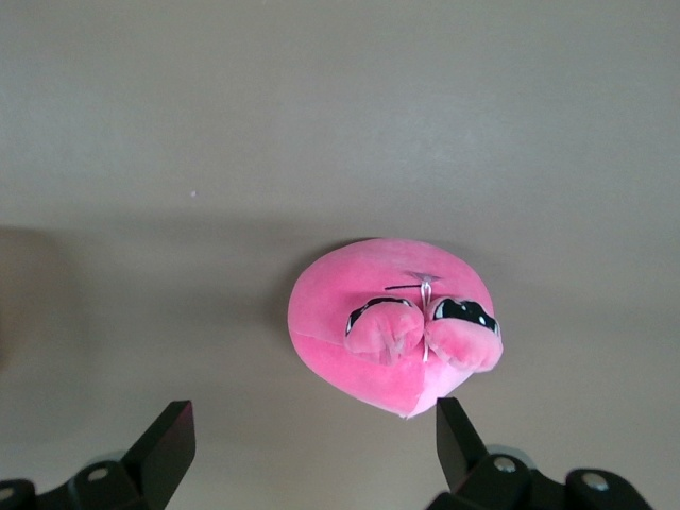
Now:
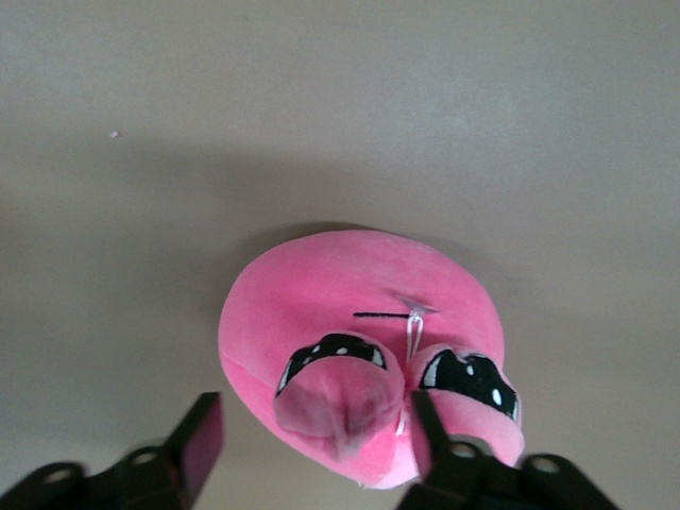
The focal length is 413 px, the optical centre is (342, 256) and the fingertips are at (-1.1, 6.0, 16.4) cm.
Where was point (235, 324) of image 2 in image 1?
[302, 309]
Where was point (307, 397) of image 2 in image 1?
[367, 328]
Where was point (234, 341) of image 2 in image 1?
[303, 321]
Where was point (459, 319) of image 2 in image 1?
[456, 286]
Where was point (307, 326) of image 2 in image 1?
[355, 300]
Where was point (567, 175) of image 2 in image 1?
[523, 183]
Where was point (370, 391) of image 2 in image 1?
[404, 318]
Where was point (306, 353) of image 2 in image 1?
[360, 309]
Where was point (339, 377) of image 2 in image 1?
[384, 312]
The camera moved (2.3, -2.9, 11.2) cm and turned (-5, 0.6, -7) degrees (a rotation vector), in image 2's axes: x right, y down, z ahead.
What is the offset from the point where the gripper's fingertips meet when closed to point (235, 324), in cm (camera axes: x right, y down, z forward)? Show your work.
Same point in image 1: (302, 309)
Lens distortion: small
With the camera's turn undone = (302, 309) rotated by (5, -0.6, 7) degrees = (294, 267)
Disparity in x = 294 - 235 = 59 px
Pixels from centre = 294 - 342 = -48 px
Depth = (focal length · move right - pixels from centre · move ahead) / disparity = (413 · 2.3 - (-48) · 11.2) / 59 = (949.9 - (-537.6)) / 59 = 1487.5 / 59 = 25.2 cm
Right of the camera = (x - centre x) · depth / focal length = (235 - 342) · 25.2 / 413 = -6.5 cm
Down from the camera = (y - centre y) · depth / focal length = (324 - 256) · 25.2 / 413 = 4.1 cm
Offset = (right, down, depth) - fingertips = (-6.5, 4.1, 25.2) - (-1.1, 6.0, 16.4) = (-5.4, -1.9, 8.8) cm
Is that point where the fingertips would close? no
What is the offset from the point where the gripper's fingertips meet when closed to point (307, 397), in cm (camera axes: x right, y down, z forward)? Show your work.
Same point in image 1: (367, 328)
Lens distortion: small
With the camera's turn undone = (367, 328) rotated by (5, -0.6, 7) degrees = (356, 294)
Disparity in y = 294 - 397 = -103 px
Pixels from centre = 294 - 256 = 38 px
Depth = (focal length · move down - pixels from centre · move ahead) / disparity = (413 · (-2.9) - 38 · 11.2) / (-103) = (-1197.7 - 425.6) / (-103) = -1623.3 / (-103) = 15.8 cm
Right of the camera = (x - centre x) · depth / focal length = (307 - 342) · 15.8 / 413 = -1.3 cm
Down from the camera = (y - centre y) · depth / focal length = (397 - 256) · 15.8 / 413 = 5.4 cm
Offset = (right, down, depth) - fingertips = (-1.3, 5.4, 15.8) - (-1.1, 6.0, 16.4) = (-0.2, -0.6, -0.6) cm
Is that point where the fingertips would close? yes
